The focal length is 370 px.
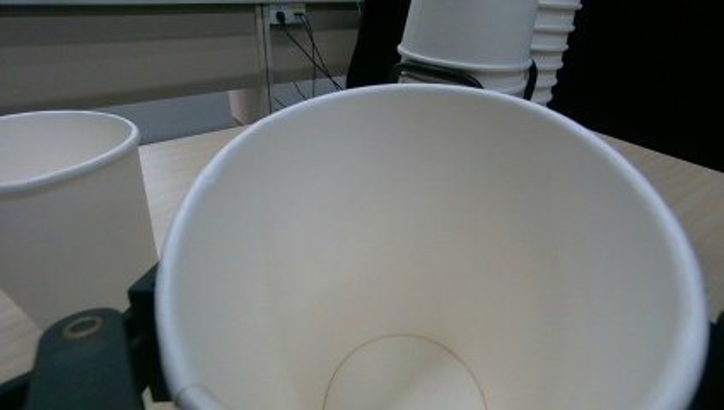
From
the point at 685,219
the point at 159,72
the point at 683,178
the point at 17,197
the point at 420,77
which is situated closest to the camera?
the point at 17,197

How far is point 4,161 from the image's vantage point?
0.600 ft

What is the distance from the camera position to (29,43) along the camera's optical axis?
1.193 meters

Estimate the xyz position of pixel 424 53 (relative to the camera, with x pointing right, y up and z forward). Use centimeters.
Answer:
(3.8, 9.3, 22.7)

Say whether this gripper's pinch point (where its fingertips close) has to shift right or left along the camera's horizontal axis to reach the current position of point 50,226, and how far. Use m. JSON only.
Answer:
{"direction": "left", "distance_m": 0.137}

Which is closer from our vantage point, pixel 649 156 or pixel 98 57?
pixel 649 156

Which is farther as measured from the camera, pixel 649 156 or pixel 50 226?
pixel 649 156

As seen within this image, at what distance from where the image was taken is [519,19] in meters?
0.212

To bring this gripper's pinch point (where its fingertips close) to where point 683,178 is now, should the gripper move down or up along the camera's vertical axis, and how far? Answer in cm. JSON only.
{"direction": "up", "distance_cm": 3.7}

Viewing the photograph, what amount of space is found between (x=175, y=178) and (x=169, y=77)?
133.7cm

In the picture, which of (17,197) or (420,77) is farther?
(420,77)

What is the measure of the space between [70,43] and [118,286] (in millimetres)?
1488

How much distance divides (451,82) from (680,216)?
0.909ft

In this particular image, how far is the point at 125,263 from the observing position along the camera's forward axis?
0.188 metres

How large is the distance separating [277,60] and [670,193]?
159.7 cm

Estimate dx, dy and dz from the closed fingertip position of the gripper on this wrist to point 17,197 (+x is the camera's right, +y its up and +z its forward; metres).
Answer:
(-0.138, 0.011, 0.024)

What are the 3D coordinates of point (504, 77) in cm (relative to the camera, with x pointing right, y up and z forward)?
(8.6, 7.7, 22.2)

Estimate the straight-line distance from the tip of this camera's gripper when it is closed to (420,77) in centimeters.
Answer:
14.9

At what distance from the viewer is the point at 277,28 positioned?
5.211 feet

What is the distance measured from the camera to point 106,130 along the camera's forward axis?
0.659 feet

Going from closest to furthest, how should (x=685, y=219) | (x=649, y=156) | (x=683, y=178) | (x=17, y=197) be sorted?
(x=17, y=197), (x=685, y=219), (x=683, y=178), (x=649, y=156)

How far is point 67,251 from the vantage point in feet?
0.528

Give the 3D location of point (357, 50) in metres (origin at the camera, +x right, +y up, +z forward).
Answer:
(-0.018, 0.634, 1.510)

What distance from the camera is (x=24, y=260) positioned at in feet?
0.513

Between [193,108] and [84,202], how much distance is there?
6.636 feet

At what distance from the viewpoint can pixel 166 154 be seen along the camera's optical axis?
394 millimetres
